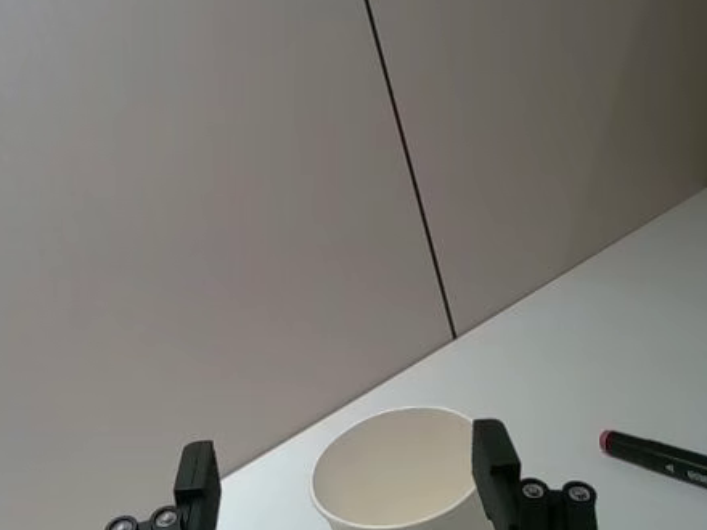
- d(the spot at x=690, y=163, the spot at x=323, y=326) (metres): 0.543
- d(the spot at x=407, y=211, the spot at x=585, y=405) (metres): 0.221
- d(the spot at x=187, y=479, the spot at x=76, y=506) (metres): 0.355
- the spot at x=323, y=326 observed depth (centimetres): 55.3
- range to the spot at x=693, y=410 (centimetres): 45.4
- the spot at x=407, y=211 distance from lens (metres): 0.583
